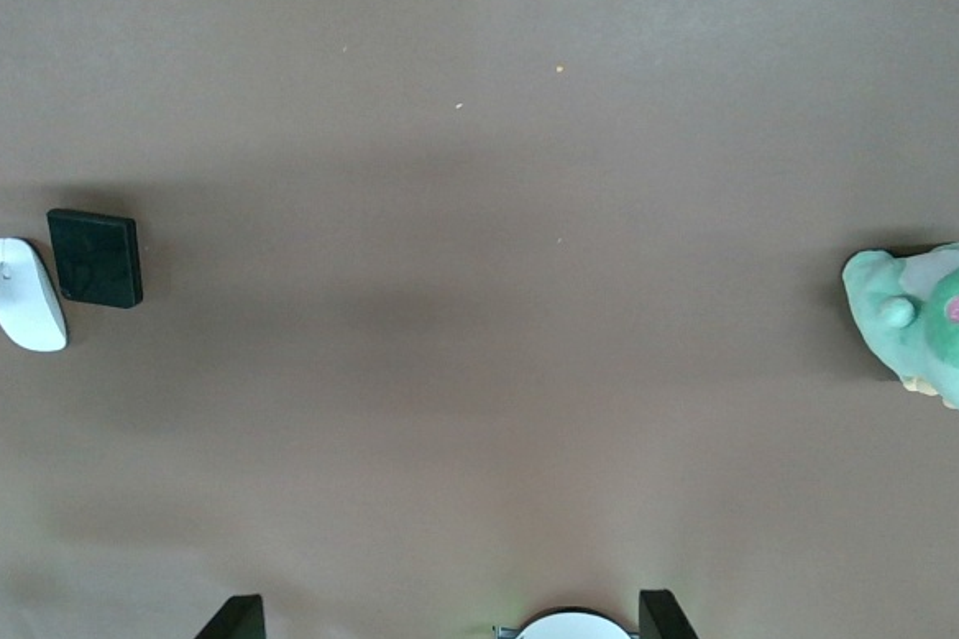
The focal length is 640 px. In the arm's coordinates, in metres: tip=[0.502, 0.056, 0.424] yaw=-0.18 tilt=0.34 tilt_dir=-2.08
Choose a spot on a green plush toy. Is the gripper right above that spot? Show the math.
Green plush toy: at (935, 312)
Where the gripper would land: (530, 234)
Error right in the image ≈ 0.278 m
Error up in the image ≈ -0.022 m
Image right, in the arm's axes = (cos(yaw), sin(yaw)) = (cos(-0.18), sin(-0.18)) = (0.984, -0.179)
Image up, in the arm's axes = (-sin(yaw), cos(yaw)) = (0.179, 0.984)
Move = error right × image right + error up × image up = 0.278 × (0.984, -0.179) + (-0.022) × (0.179, 0.984) = (0.270, -0.071) m
New position = tip + move = (0.502, 0.056) + (0.270, -0.071) = (0.772, -0.015) m
Length of the move = √(0.270² + (-0.071)²) = 0.279 m
Lined up (within 0.02 m)? 0.279 ≥ 0.02, so no
